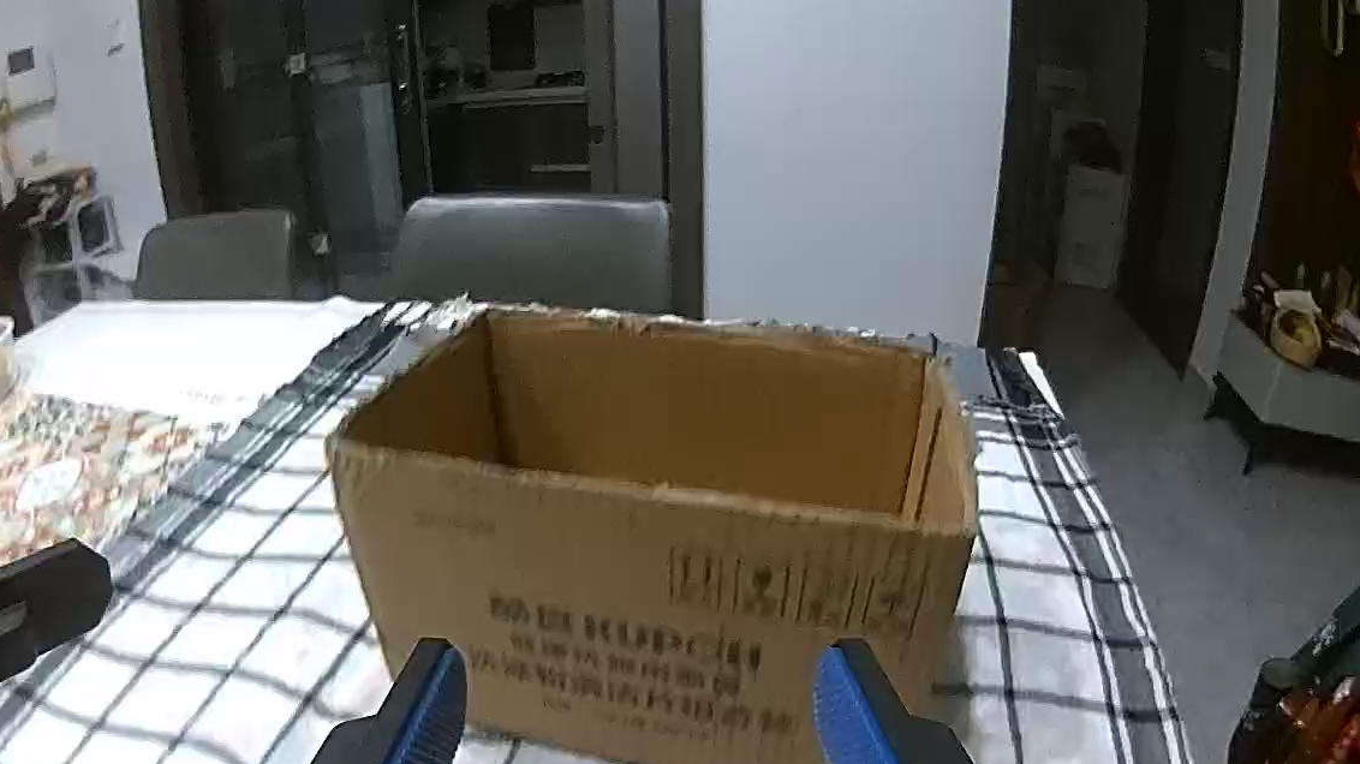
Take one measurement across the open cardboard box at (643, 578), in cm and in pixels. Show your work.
Actual span ~ 20.6 cm
Opposite edges: (625, 763), (669, 318)
Span in the image = sqrt((669 - 625)**2 + (763 - 318)**2) = 447 px
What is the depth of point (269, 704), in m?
0.335
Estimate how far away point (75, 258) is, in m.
1.702
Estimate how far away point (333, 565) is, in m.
0.432
